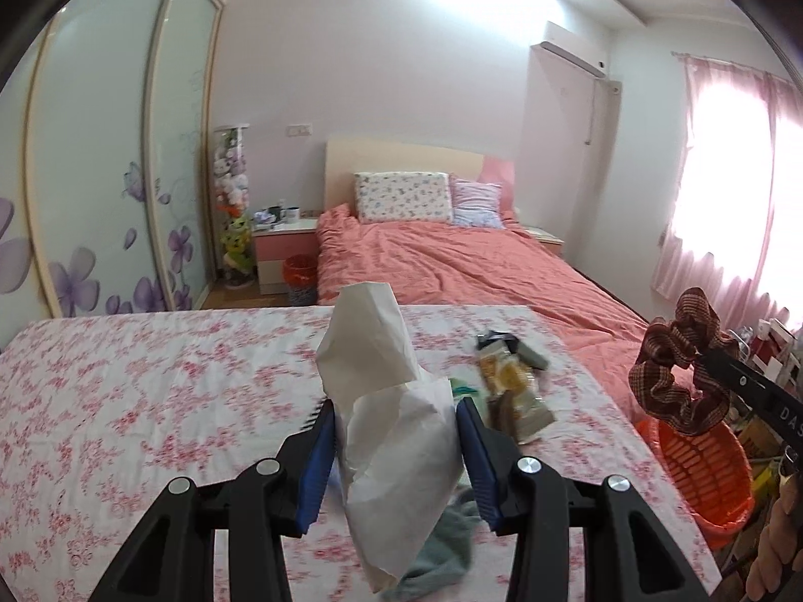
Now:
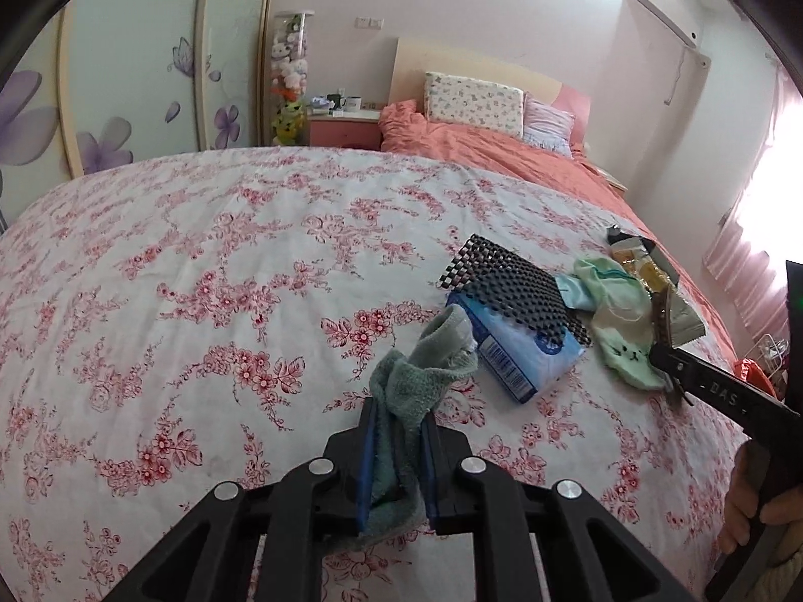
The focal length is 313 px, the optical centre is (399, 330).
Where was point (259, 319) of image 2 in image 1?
[201, 466]
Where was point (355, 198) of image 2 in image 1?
[259, 366]
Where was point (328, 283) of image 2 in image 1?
[238, 441]
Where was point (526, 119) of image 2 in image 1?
[454, 201]
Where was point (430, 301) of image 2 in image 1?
hidden
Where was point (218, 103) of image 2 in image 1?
[170, 225]
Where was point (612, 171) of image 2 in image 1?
[547, 227]
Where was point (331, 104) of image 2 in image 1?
[272, 218]
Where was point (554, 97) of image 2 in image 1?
[479, 172]
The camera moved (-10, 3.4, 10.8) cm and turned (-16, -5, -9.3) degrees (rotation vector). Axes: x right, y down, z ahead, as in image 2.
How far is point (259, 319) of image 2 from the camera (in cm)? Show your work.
Match in image 1: (201, 466)
Lens distortion: too large to triangulate
Depth: about 15.9 cm
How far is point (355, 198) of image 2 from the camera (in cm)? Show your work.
Match in image 1: (259, 366)
Lens distortion: too large to triangulate
Depth: about 26.2 cm
